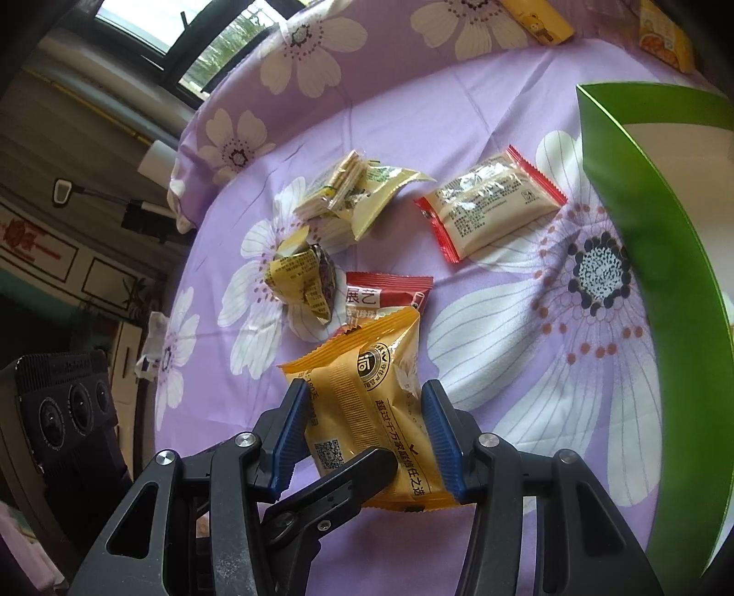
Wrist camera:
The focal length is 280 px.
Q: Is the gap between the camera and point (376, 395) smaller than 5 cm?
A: no
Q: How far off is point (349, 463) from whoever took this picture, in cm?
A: About 9.1 cm.
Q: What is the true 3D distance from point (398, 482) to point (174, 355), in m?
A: approx 0.444 m
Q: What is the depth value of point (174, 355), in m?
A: 0.394 m from the camera.
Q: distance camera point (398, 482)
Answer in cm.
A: Looks like 10.3 cm.
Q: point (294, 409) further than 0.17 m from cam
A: no
